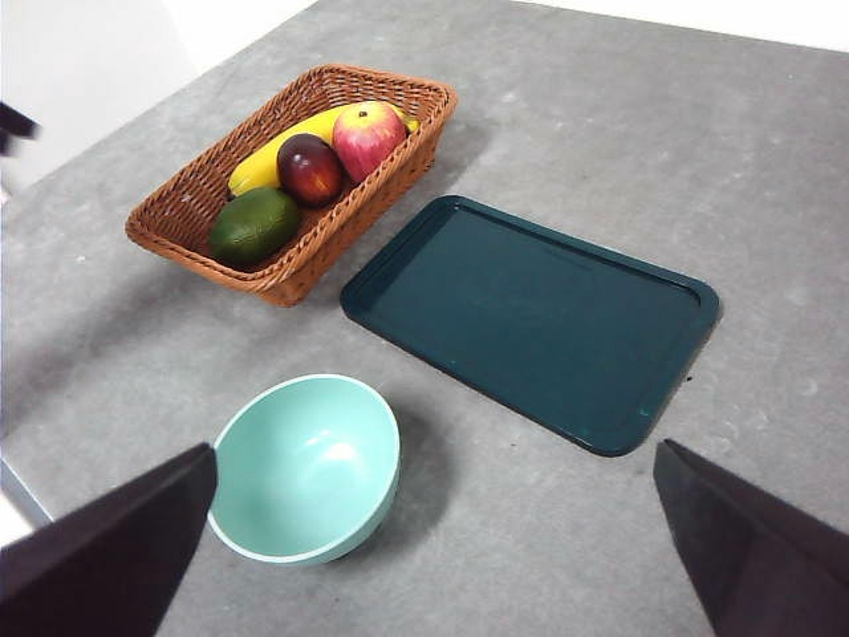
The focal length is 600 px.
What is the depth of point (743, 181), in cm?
52.1
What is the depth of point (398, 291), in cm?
50.1
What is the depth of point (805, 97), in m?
0.578
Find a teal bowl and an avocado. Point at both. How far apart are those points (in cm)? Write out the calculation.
Teal bowl: pixel (308, 457), depth ≈ 40.9 cm
Avocado: pixel (260, 219), depth ≈ 51.8 cm
Offset in the image plane ≈ 19.1 cm
Depth offset = 51.8 - 40.9 = 10.9 cm
Total distance = √(offset in the image plane² + depth offset²) = √(19.1² + 10.9²) = 22.0 cm
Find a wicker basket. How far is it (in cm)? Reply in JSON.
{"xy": [169, 224], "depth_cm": 55.3}
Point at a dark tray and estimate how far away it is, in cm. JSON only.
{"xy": [576, 332], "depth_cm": 44.3}
